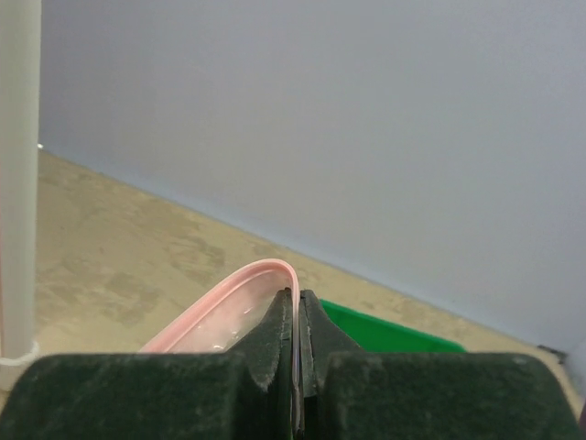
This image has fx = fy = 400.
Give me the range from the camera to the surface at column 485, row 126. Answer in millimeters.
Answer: 629 millimeters
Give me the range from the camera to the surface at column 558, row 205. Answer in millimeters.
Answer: 668 millimeters
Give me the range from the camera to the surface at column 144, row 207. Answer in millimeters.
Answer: 695 millimeters
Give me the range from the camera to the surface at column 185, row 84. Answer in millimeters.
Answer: 670 millimeters
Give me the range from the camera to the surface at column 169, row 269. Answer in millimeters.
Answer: 586 millimeters
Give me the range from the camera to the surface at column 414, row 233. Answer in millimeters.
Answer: 728 millimeters
